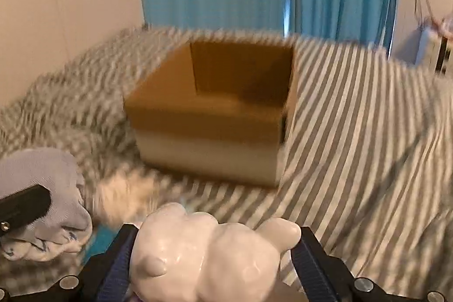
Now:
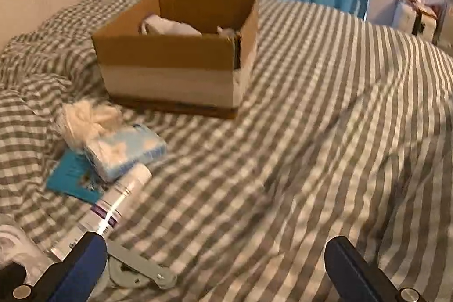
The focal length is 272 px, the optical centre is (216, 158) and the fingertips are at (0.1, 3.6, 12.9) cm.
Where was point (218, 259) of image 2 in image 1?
out of view
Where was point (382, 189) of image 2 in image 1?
[420, 270]
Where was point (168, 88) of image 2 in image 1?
[207, 159]
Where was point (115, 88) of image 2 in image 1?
[150, 153]
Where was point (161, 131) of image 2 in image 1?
[201, 206]
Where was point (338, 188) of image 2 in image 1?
[379, 271]
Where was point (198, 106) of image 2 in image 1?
[239, 177]
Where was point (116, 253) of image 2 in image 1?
out of view
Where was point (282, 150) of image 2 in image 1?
[324, 229]
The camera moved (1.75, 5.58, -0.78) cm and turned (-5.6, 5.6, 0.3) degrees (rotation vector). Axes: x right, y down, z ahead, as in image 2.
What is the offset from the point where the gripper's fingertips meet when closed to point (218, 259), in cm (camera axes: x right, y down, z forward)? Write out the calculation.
Match in image 1: out of view, so can't triangulate
Depth ≈ 19.0 cm
Right of the camera ≈ 0.2 cm
Down from the camera ≈ 7.4 cm
Offset = (right, down, depth) − fingertips = (0.2, 7.4, 19.0) − (0.1, 3.6, 12.9) = (0.1, 3.8, 6.1) cm
Would closing now pinch that exact spot? no
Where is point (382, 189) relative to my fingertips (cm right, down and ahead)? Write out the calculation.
Match in image 1: (420, 270)
Lens distortion: too large to triangulate
Depth ≈ 22.1 cm
Right of the camera ≈ 15.7 cm
Down from the camera ≈ 2.9 cm
Offset = (right, down, depth) − fingertips = (15.7, 2.9, 22.1) − (0.1, 3.6, 12.9) = (15.6, -0.7, 9.2) cm
Would closing now pinch that exact spot? no
